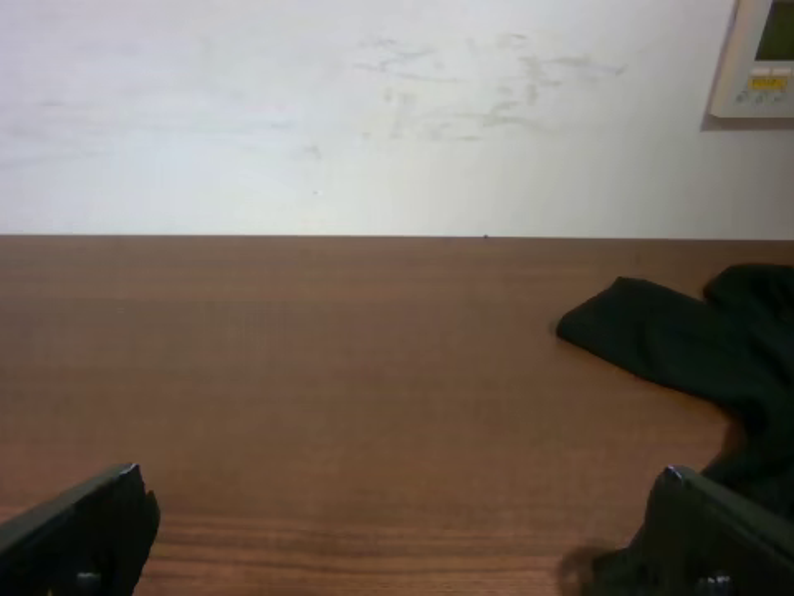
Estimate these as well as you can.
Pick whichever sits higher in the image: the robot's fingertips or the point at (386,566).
The robot's fingertips are higher in the image.
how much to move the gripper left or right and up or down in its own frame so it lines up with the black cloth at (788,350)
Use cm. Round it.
To center the black cloth at (788,350) on the tool axis, the gripper moves 30 centimetres to the right and 13 centimetres down.
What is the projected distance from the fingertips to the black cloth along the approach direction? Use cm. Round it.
Something like 28 centimetres.
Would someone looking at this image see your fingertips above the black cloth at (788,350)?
No.
